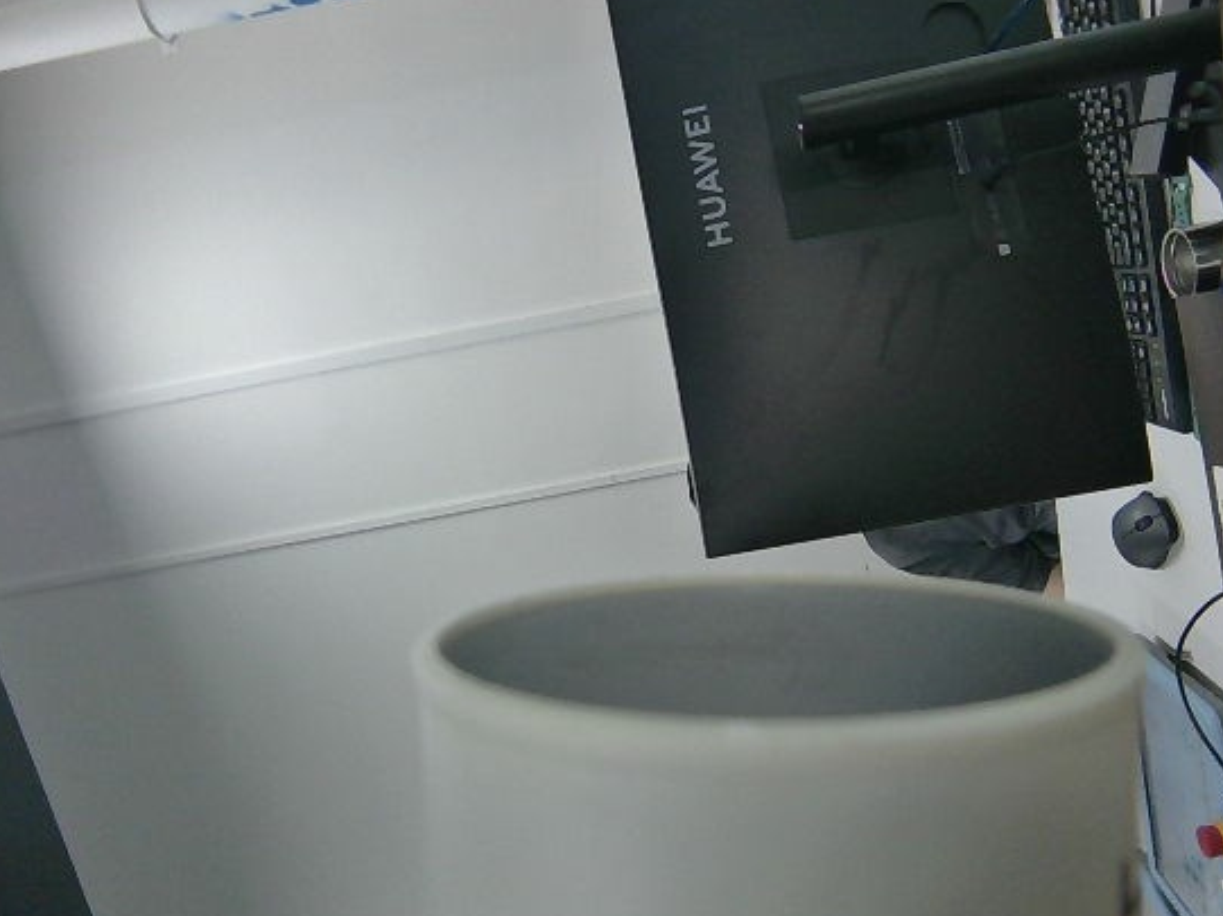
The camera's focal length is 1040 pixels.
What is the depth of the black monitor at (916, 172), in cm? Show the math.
True size ≈ 31.1 cm
Edges: (647, 221), (1076, 144)
Size in pixels = √((1076 - 647)² + (221 - 144)²) = 436 px
Distance from the camera = focal length · true size / size in pixels = 1040 · 31.1 / 436 = 74.2 cm
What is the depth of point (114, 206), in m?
2.457
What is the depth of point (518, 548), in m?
2.707
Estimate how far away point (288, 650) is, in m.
2.745
